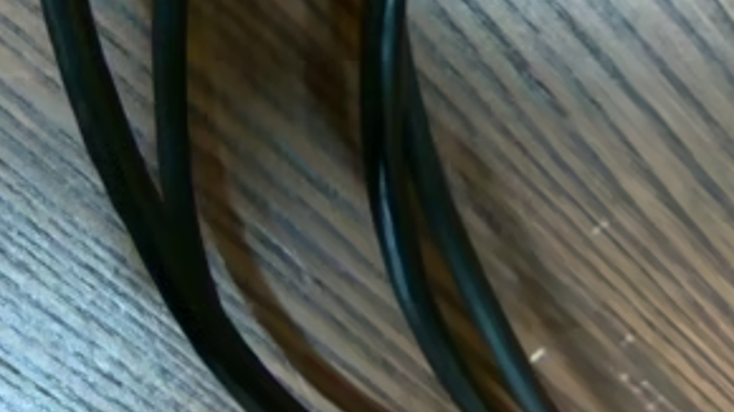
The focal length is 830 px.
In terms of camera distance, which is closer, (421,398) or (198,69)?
(198,69)

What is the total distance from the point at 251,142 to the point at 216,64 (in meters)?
0.012

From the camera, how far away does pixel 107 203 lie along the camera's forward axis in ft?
0.378

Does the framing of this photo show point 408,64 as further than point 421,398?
No

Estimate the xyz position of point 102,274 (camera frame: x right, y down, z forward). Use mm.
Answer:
(-38, 10, 119)

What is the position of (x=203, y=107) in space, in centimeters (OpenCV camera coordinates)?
(-2.2, -1.3, 11.1)

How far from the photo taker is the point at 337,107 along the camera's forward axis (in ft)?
0.369

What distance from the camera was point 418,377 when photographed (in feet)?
0.422

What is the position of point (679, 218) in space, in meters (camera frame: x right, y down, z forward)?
(0.046, 0.002, 0.122)

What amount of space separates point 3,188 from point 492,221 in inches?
2.71

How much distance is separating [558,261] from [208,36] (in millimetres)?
60

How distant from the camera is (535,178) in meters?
0.118

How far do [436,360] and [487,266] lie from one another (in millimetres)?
16

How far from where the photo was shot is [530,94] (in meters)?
0.114

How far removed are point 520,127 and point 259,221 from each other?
0.128 ft

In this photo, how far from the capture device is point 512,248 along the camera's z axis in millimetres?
122

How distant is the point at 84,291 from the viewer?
12.0 centimetres

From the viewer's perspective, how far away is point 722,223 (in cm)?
12.3

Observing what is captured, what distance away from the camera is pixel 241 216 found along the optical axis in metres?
0.117

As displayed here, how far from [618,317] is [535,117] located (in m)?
0.036
